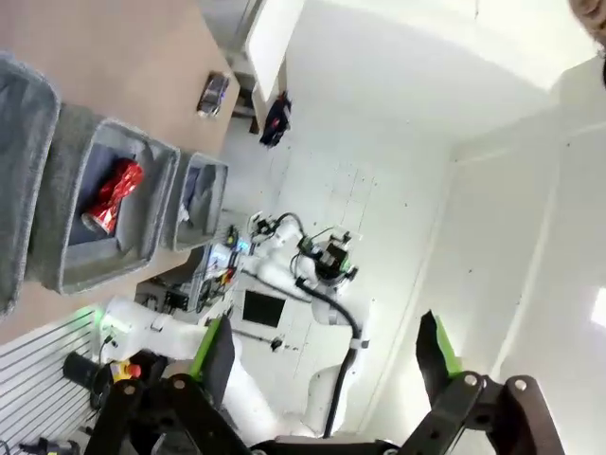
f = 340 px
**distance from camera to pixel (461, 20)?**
roughly 5.3 ft

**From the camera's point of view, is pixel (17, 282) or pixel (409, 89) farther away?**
pixel (409, 89)

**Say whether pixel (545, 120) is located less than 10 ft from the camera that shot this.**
yes

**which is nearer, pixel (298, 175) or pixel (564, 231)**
pixel (564, 231)

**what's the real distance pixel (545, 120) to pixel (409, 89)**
roughly 4.0 ft

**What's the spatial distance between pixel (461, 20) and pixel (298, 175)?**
roughly 8.1 ft

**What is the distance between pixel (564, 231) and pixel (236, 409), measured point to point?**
roughly 6.8 ft

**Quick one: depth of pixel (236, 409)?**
roughly 2.6 ft

